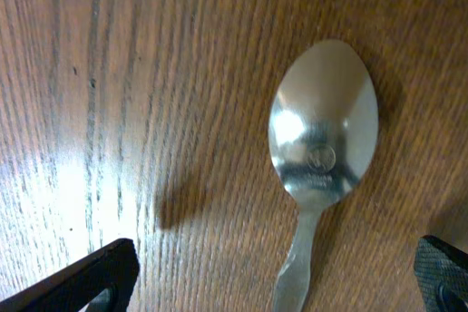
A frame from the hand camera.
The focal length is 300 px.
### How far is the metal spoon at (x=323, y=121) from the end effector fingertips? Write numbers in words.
five centimetres

